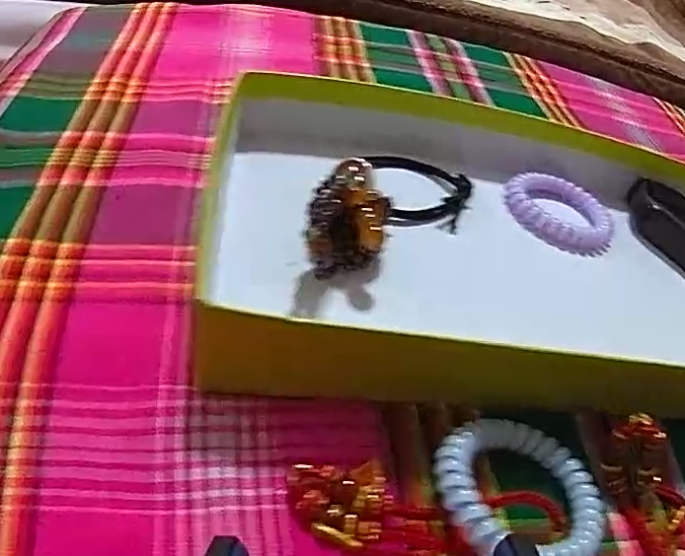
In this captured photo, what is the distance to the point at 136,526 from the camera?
135 mm

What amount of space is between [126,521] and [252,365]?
5.3 cm

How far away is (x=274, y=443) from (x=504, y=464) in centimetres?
6.9

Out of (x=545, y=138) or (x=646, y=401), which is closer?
(x=646, y=401)

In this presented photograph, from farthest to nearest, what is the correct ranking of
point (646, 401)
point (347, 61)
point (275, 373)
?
1. point (347, 61)
2. point (646, 401)
3. point (275, 373)

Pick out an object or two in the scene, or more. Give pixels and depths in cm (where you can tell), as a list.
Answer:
- pale blue coil tie (521, 492)
- brown bead bracelet (346, 218)
- lilac coil tie (561, 213)
- black cord tie (426, 188)
- plaid cloth (33, 407): 15.3 cm
- black band (680, 229)

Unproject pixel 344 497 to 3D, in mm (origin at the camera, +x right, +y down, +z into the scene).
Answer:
(0, 56, 148)

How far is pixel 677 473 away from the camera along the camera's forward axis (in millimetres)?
181

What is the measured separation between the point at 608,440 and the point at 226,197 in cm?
16.7

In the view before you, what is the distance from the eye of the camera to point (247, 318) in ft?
0.489

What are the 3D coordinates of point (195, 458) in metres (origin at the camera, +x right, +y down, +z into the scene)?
(-0.039, 0.047, 0.153)

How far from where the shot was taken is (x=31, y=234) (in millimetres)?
203

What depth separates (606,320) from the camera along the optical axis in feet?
0.746

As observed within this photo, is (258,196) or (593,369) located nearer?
(593,369)

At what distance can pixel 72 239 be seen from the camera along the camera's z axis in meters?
0.205

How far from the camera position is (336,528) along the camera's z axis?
5.68 inches

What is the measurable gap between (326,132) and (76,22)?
0.220 metres

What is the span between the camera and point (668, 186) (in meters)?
0.302
